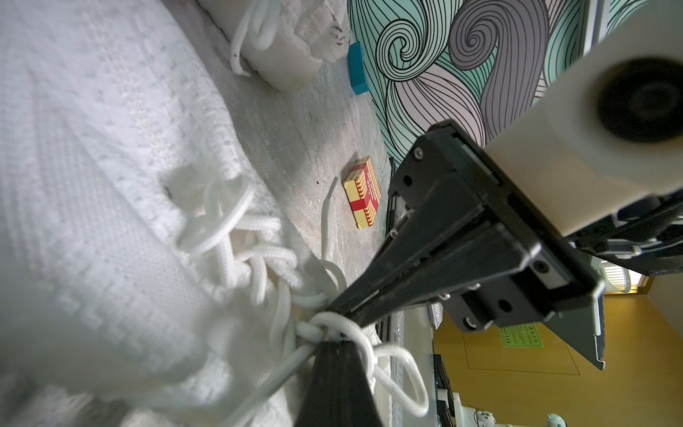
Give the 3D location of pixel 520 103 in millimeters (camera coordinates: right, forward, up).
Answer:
(435, 567, 254)

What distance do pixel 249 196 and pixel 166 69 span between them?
0.05m

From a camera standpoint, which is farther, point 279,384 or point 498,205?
point 498,205

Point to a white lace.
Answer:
[347, 327]

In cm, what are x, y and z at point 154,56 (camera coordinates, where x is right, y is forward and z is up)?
(-6.0, 7.9, 5.0)

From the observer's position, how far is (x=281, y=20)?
5.56 inches

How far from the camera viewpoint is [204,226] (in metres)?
0.07

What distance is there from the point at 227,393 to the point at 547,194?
0.15 meters

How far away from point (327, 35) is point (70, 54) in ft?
0.45

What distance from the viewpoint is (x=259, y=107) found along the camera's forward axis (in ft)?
0.58

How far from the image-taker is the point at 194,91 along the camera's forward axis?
0.09 meters

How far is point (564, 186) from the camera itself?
0.10 meters

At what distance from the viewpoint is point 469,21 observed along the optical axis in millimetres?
501

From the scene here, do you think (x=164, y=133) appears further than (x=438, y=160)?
No

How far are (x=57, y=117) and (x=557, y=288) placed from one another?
0.18 m

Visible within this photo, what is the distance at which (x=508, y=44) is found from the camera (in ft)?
1.67

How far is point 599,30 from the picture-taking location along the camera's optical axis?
1.462 ft

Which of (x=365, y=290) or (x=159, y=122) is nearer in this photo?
(x=159, y=122)
